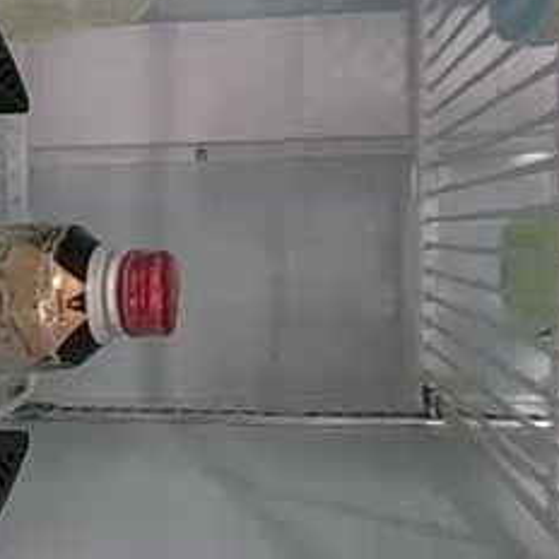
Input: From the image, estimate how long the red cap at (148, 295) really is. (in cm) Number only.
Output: 3.5
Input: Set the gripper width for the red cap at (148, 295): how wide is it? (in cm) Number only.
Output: 2.4
